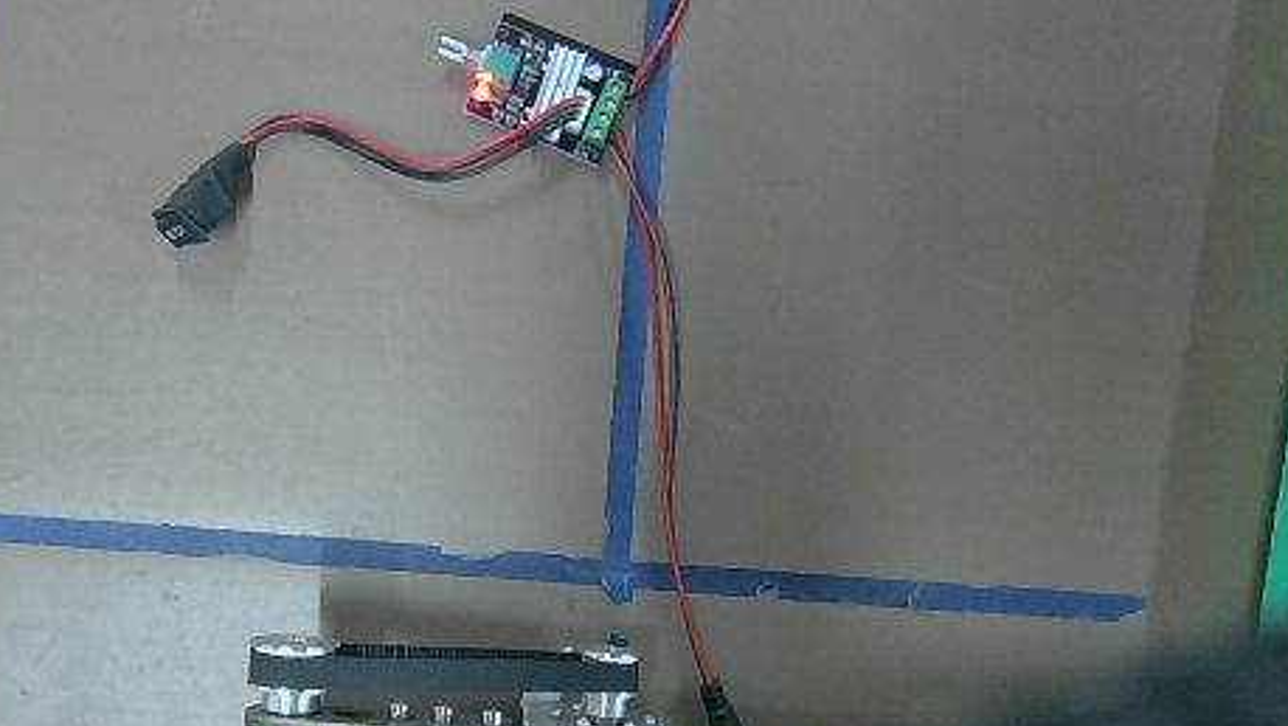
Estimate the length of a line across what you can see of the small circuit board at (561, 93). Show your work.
True size ~ 5.2 cm
Edge pixels: (476, 57), (619, 118)
Size in the image = sqrt((619 - 476)**2 + (118 - 57)**2) = 155 px
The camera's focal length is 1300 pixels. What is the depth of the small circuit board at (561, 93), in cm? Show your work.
Distance from the camera = focal length * true size / size in the image = 1300 * 5.2 / 155 = 43.6 cm
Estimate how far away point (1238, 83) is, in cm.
43.9
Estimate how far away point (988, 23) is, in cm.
43.9
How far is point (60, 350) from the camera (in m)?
0.454
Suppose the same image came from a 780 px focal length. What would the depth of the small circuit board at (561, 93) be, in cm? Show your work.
Distance from the camera = focal length * true size / size in the image = 780 * 5.2 / 155 = 26.2 cm
